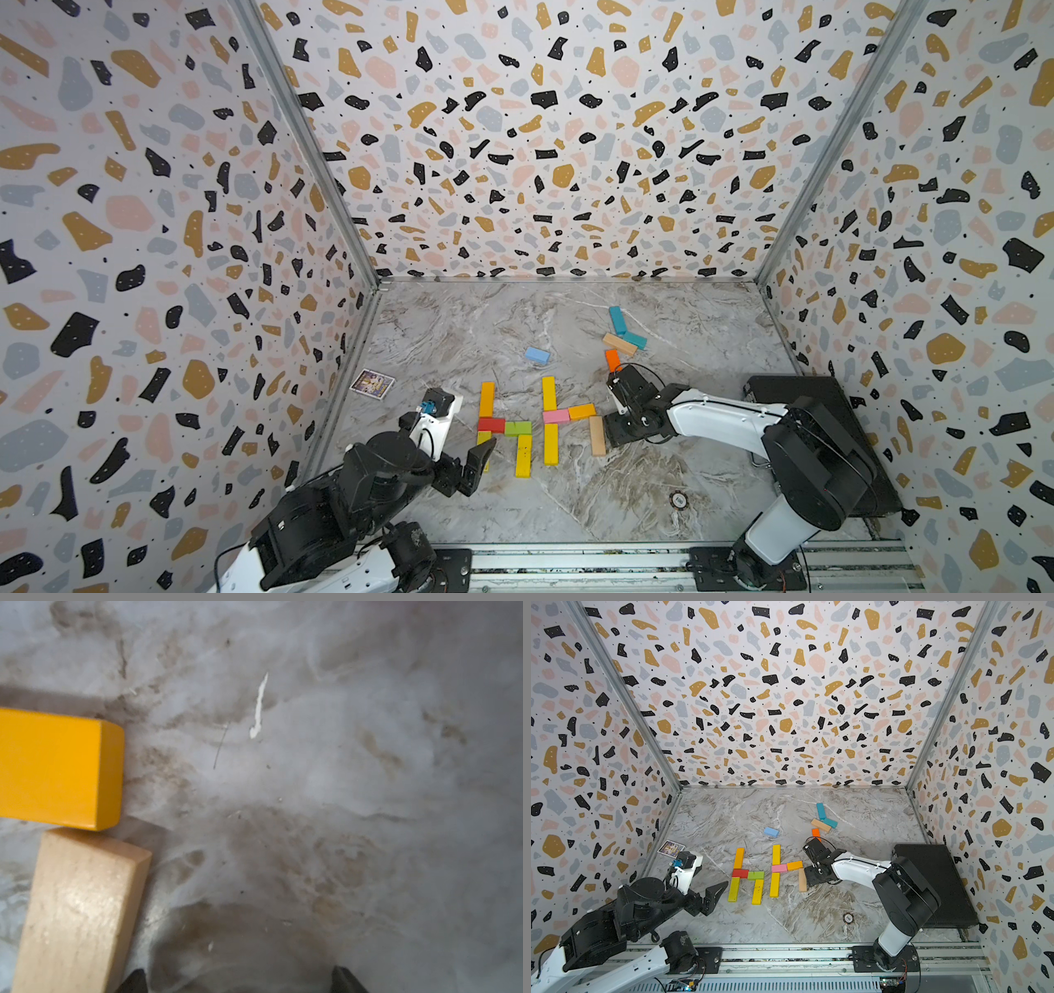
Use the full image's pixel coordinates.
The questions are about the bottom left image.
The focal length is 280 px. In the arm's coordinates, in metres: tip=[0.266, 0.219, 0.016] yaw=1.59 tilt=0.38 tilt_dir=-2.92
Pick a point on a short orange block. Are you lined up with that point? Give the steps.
Short orange block: pixel (0, 759)
Spot straight below the gripper: (243, 978)
Gap right in the picture ≈ -0.068 m
Gap up in the picture ≈ 0.068 m
Picture right, in the arm's axes = (cos(yaw), sin(yaw)) = (cos(1.59), sin(1.59)) = (-0.019, 1.000)
Picture up, in the arm's axes = (-sin(yaw), cos(yaw)) = (-1.000, -0.019)
Move = gap right · picture right + gap up · picture up = -0.068 · (-0.019, 1.000) + 0.068 · (-1.000, -0.019) = (-0.067, -0.069) m
New position = tip + move = (0.266, 0.219) + (-0.067, -0.069) = (0.199, 0.150) m
Length of the move = √((-0.067)² + (-0.069)²) = 0.096 m
Lined up (within 0.02 m)? 0.096 ≥ 0.02, so no
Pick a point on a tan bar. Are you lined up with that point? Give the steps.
Tan bar: pixel (73, 936)
Spot straight below the gripper: (243, 978)
Gap right in the picture ≈ -0.051 m
Gap up in the picture ≈ 0.020 m
Picture right, in the arm's axes = (cos(yaw), sin(yaw)) = (cos(1.59), sin(1.59)) = (-0.019, 1.000)
Picture up, in the arm's axes = (-sin(yaw), cos(yaw)) = (-1.000, -0.019)
Move = gap right · picture right + gap up · picture up = -0.051 · (-0.019, 1.000) + 0.020 · (-1.000, -0.019) = (-0.019, -0.051) m
New position = tip + move = (0.266, 0.219) + (-0.019, -0.051) = (0.247, 0.168) m
Length of the move = √((-0.019)² + (-0.051)²) = 0.054 m
Lined up (within 0.02 m)? 0.054 ≥ 0.02, so no
